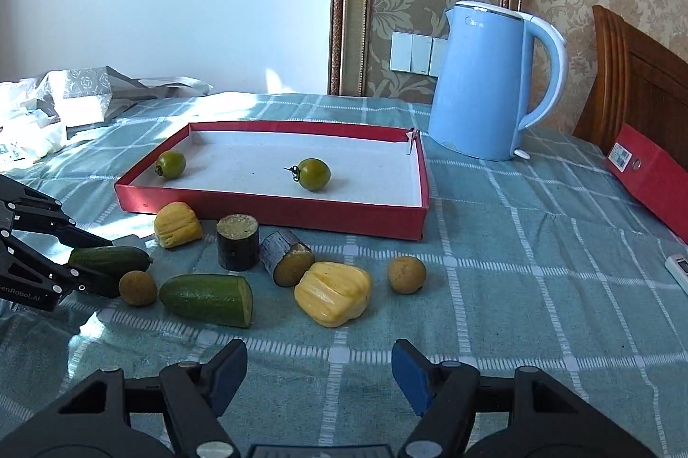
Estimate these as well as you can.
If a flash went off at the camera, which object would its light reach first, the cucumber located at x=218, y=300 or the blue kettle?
the cucumber
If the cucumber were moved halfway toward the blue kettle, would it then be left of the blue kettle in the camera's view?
yes
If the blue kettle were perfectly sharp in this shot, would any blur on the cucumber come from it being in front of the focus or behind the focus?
in front of the focus
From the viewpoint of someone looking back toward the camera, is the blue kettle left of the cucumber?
yes
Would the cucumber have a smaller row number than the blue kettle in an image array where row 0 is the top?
no
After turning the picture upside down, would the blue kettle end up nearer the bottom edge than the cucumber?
yes
